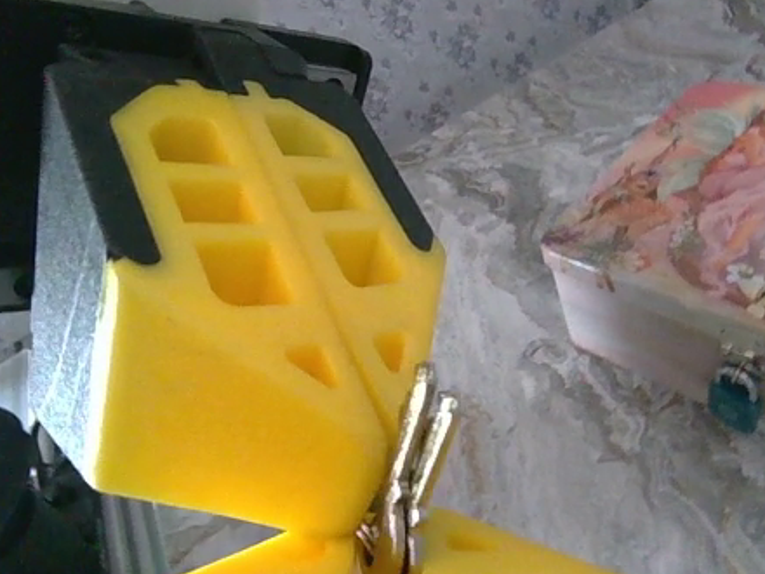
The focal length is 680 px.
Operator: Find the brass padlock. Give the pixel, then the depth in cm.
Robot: No brass padlock in this image
Operator: Does this frame include the padlock? (Y/N)
Robot: Y
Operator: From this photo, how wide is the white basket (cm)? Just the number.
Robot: No white basket in view
